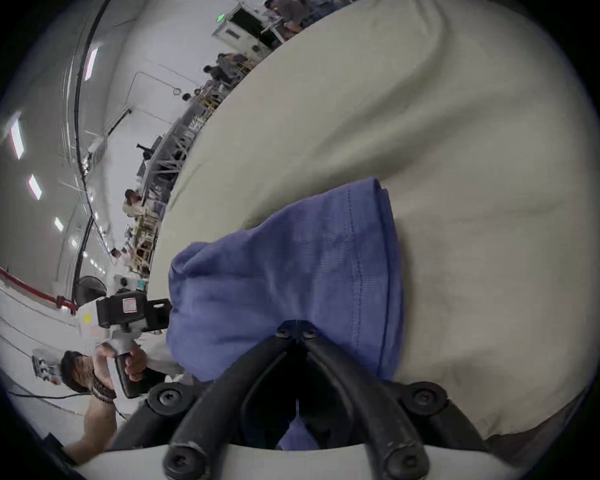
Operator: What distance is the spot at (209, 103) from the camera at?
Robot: Roughly 3569 mm.
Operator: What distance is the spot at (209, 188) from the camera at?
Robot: Roughly 375 mm.
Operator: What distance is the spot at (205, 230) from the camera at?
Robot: Roughly 318 mm.
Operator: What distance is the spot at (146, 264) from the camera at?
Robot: Roughly 3152 mm.
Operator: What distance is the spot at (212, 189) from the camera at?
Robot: Roughly 360 mm.
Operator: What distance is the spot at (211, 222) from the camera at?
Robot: Roughly 305 mm.
